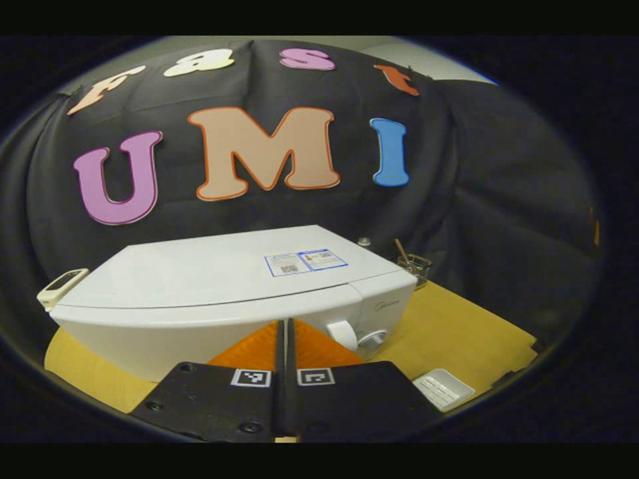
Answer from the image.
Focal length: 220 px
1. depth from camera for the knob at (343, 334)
17.2 cm.
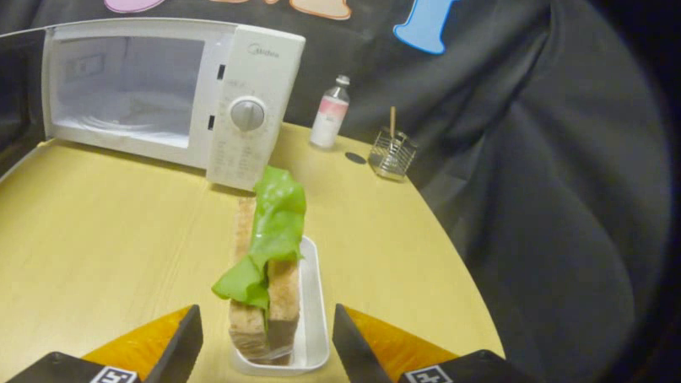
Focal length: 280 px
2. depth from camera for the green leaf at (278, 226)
15.8 cm.
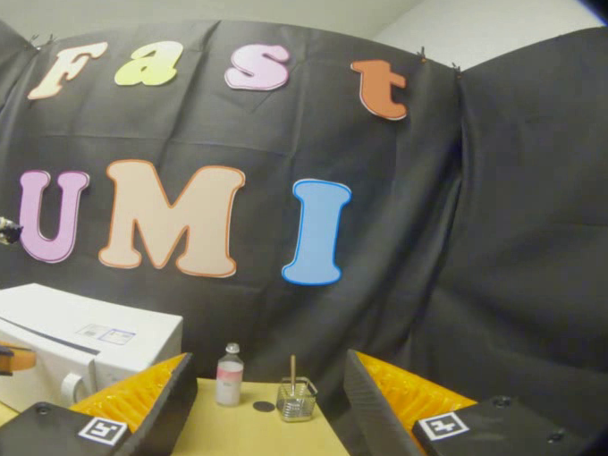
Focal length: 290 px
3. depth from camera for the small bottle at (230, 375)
57.4 cm.
